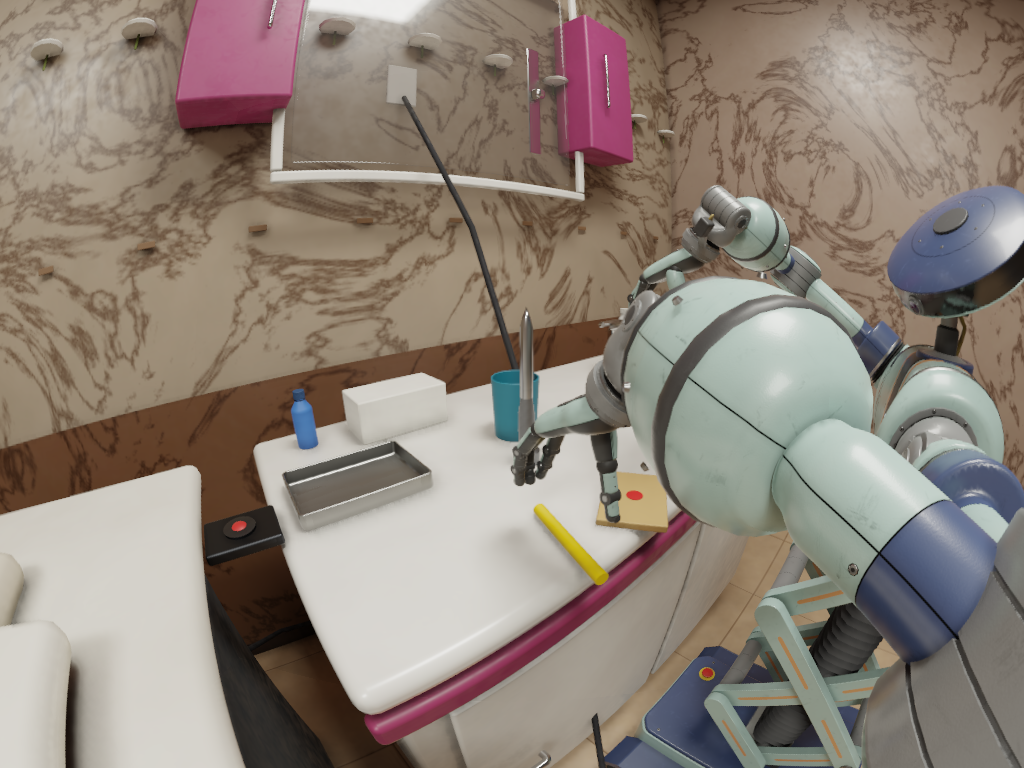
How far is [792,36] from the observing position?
112.2 cm

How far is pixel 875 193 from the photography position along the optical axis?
1138 mm

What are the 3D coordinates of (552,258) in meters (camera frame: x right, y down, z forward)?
(0.157, -0.488, 1.515)

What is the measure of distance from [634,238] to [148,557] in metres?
2.059

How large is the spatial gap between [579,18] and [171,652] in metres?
1.986

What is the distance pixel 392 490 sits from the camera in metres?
0.570

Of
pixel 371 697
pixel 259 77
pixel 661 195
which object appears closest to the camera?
pixel 371 697

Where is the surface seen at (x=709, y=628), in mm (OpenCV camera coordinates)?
(724, 896, 1171)

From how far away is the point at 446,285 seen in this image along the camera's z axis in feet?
4.099

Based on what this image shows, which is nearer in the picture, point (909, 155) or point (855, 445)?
point (855, 445)

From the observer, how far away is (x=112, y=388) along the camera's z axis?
659mm

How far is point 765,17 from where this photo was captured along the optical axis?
117.1 centimetres

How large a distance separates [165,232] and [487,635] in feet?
3.537

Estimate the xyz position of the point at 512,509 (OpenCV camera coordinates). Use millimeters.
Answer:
(1, 181, 565)

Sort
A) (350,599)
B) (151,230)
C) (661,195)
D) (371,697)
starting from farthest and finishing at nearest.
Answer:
(661,195)
(151,230)
(350,599)
(371,697)

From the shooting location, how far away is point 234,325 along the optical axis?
861 mm

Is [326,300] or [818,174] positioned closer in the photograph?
[326,300]

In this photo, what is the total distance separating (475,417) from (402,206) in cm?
67.1

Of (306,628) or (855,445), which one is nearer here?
(855,445)

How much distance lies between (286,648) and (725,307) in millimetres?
1618

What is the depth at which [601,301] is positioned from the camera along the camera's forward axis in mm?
1765

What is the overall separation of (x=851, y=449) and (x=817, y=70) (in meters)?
2.285

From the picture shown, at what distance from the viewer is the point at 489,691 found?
1.248ft
